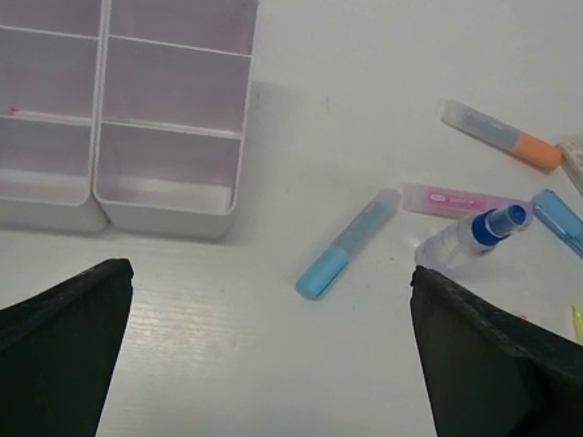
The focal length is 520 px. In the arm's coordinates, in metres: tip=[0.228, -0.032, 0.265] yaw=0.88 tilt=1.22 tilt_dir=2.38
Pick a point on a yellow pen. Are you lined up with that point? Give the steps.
Yellow pen: pixel (575, 320)
Going straight down, the gripper lands at: (217, 349)
Gap right in the picture ≈ 0.309 m
Gap up in the picture ≈ 0.030 m
Picture right, in the arm's axes = (cos(yaw), sin(yaw)) = (cos(0.88), sin(0.88)) = (0.637, 0.771)
Picture up, in the arm's axes = (-sin(yaw), cos(yaw)) = (-0.771, 0.637)
Move = gap right · picture right + gap up · picture up = 0.309 · (0.637, 0.771) + 0.030 · (-0.771, 0.637) = (0.174, 0.257) m
Target = tip + move = (0.228, -0.032) + (0.174, 0.257) = (0.402, 0.225) m
Distance to move = √(0.174² + 0.257²) = 0.310 m
Lined up (within 0.02 m)? 0.310 ≥ 0.02, so no
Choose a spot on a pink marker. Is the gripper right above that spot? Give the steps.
Pink marker: pixel (430, 200)
Going straight down, the gripper lands at: (217, 349)
Gap right in the picture ≈ 0.175 m
Gap up in the picture ≈ 0.128 m
Picture right, in the arm's axes = (cos(yaw), sin(yaw)) = (cos(0.88), sin(0.88)) = (0.637, 0.771)
Picture up, in the arm's axes = (-sin(yaw), cos(yaw)) = (-0.771, 0.637)
Move = gap right · picture right + gap up · picture up = 0.175 · (0.637, 0.771) + 0.128 · (-0.771, 0.637) = (0.013, 0.216) m
Target = tip + move = (0.228, -0.032) + (0.013, 0.216) = (0.241, 0.184) m
Distance to move = √(0.013² + 0.216²) = 0.216 m
Lined up (within 0.02 m)? 0.216 ≥ 0.02, so no
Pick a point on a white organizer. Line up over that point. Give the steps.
White organizer: pixel (28, 139)
Going straight down, the gripper lands at: (217, 349)
Gap right in the picture ≈ -0.139 m
Gap up in the picture ≈ 0.130 m
Picture right, in the arm's axes = (cos(yaw), sin(yaw)) = (cos(0.88), sin(0.88)) = (0.637, 0.771)
Picture up, in the arm's axes = (-sin(yaw), cos(yaw)) = (-0.771, 0.637)
Move = gap right · picture right + gap up · picture up = -0.139 · (0.637, 0.771) + 0.130 · (-0.771, 0.637) = (-0.189, -0.024) m
Target = tip + move = (0.228, -0.032) + (-0.189, -0.024) = (0.039, -0.056) m
Distance to move = √((-0.189)² + (-0.024)²) = 0.191 m
Lined up before the move (within 0.02 m)? 0.191 ≥ 0.02, so no
